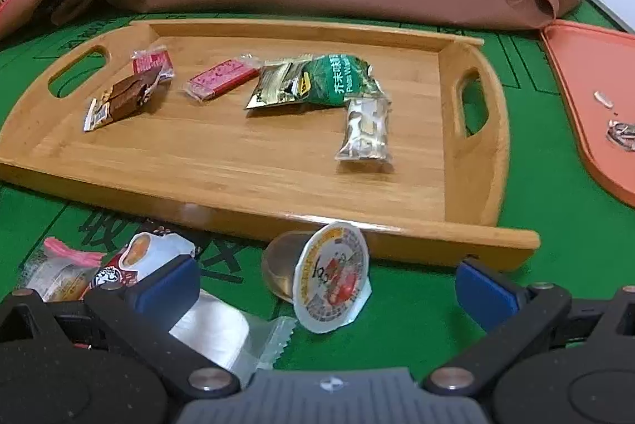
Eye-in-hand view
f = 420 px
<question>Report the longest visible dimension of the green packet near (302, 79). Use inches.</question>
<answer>3.4</answer>
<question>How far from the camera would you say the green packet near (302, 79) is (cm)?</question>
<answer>30.0</answer>
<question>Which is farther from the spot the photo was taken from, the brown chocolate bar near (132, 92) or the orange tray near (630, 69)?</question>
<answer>orange tray</answer>
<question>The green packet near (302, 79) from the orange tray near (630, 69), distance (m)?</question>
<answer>0.383</answer>
